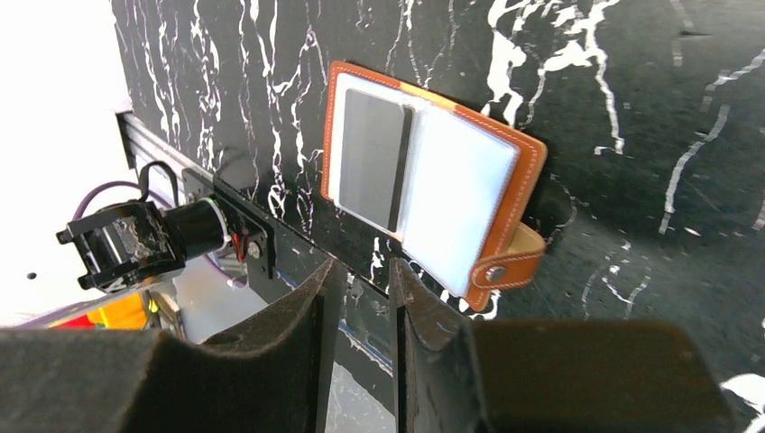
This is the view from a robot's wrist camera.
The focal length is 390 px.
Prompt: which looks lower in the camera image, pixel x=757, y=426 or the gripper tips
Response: pixel x=757, y=426

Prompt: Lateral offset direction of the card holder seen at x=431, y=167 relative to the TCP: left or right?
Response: right

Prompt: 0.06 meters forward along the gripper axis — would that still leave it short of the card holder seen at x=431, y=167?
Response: yes

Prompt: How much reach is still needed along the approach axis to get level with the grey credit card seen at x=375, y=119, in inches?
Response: 4.8 inches

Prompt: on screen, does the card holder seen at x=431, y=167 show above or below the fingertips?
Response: above

